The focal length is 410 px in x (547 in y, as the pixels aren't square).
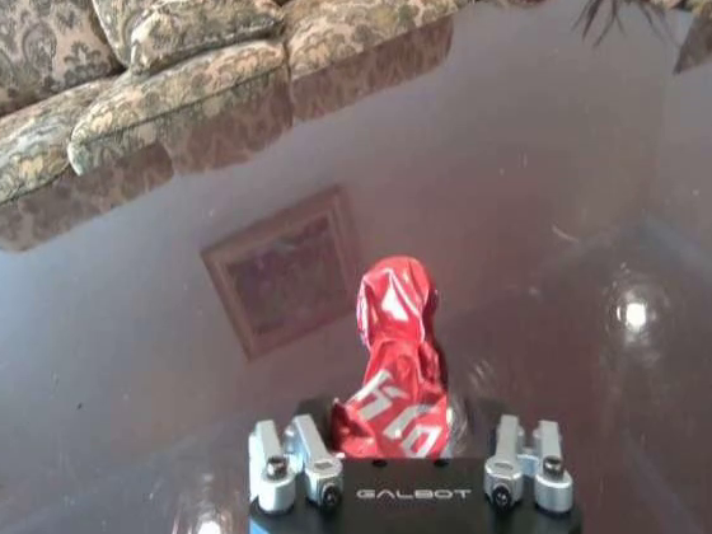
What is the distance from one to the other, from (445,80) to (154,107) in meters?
0.776

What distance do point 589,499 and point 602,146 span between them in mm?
298

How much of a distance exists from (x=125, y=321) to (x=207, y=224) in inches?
5.14

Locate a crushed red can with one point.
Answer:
[396, 366]

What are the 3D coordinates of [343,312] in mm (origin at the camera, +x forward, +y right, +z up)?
(358, -10, -29)

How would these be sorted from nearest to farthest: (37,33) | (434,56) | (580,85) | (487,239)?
(487,239) → (580,85) → (434,56) → (37,33)

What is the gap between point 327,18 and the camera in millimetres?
1193

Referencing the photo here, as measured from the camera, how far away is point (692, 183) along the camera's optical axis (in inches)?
13.41

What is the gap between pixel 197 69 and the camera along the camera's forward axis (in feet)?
3.646

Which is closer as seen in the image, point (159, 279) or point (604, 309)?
point (604, 309)

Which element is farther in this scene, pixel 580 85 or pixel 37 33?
pixel 37 33

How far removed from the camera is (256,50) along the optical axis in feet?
3.677

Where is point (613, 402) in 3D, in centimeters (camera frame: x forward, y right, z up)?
(24.2, 15.8, -6.2)

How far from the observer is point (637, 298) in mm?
283

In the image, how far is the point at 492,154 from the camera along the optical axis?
45.3 cm

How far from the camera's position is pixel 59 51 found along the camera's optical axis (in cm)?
146.4

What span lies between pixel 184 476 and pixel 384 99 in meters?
0.480

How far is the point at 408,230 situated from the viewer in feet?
1.336
